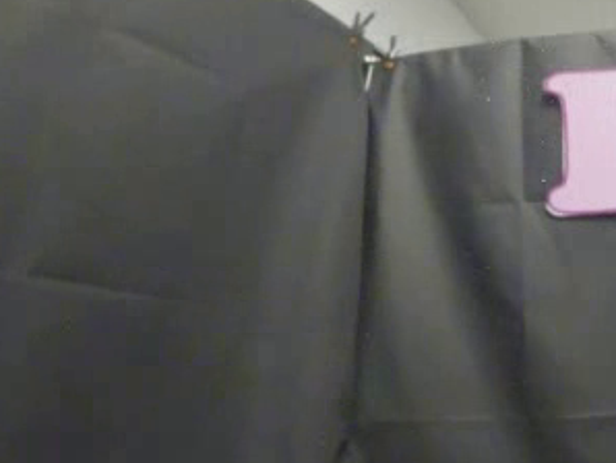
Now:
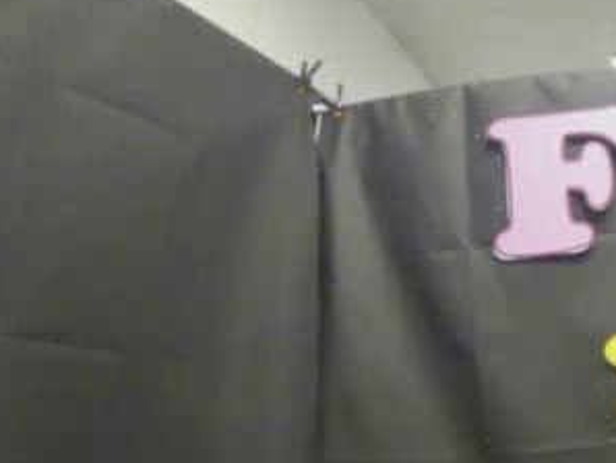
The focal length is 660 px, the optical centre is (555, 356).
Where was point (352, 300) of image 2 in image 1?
[398, 254]
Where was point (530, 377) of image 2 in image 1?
[579, 339]
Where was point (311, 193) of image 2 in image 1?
[359, 142]
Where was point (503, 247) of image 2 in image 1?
[557, 202]
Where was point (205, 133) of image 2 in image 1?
[250, 78]
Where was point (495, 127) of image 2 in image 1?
[552, 80]
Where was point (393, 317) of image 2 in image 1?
[440, 272]
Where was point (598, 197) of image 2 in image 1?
out of view
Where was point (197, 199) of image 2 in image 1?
[239, 145]
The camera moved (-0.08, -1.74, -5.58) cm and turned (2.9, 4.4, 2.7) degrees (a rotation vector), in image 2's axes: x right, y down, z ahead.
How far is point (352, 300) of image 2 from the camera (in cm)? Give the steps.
Match in image 1: (398, 254)
Lens distortion: too large to triangulate
Estimated depth ≈ 122.2 cm
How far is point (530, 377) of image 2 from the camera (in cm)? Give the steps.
Match in image 1: (579, 339)
Lens distortion: small
Without the rotation = (579, 339) rotated by (-2.9, -4.4, -2.7) degrees = (528, 372)
Disparity in y = 372 − 377 = -5 px, too small to triangulate
Estimated depth ≈ 118.8 cm
